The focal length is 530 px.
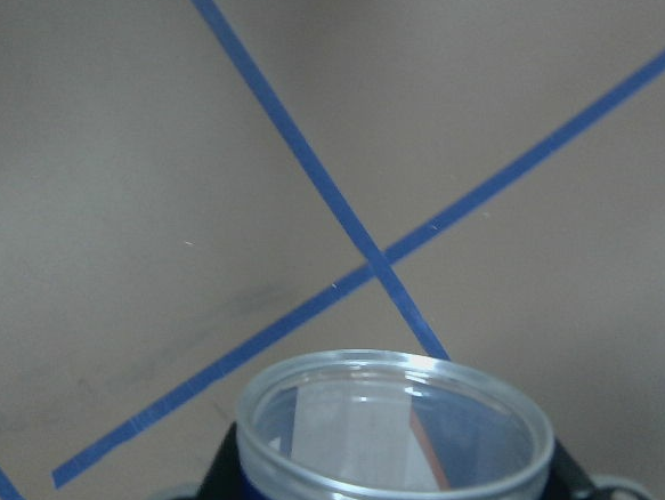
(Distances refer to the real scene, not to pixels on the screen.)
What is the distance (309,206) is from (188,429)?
143mm

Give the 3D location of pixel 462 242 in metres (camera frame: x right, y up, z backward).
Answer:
(0.076, 0.004, -0.307)

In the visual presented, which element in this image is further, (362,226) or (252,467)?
(362,226)

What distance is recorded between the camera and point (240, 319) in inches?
11.74

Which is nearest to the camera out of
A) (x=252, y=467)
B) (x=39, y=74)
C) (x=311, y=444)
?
(x=252, y=467)

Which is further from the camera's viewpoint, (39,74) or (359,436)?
(39,74)

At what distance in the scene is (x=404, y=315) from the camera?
0.306m

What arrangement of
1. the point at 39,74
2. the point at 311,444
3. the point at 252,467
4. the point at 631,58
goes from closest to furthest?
the point at 252,467
the point at 311,444
the point at 39,74
the point at 631,58

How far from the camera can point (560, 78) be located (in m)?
0.307

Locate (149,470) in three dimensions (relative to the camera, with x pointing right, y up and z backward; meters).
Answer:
(-0.102, -0.124, -0.298)

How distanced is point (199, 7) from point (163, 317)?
0.170 meters

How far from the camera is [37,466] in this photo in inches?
11.52

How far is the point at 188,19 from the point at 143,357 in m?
0.186

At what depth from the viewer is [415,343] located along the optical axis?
12.11 inches

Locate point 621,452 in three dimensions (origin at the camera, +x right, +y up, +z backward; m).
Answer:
(0.178, -0.125, -0.322)

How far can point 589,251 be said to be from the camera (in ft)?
1.030

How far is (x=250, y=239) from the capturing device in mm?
296

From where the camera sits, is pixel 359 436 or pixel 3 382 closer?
pixel 359 436

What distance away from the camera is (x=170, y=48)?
0.288 m

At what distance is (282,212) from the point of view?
297 mm

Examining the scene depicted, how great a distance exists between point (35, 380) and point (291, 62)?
0.732ft

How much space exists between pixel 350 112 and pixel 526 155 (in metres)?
0.106

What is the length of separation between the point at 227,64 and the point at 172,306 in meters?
0.136
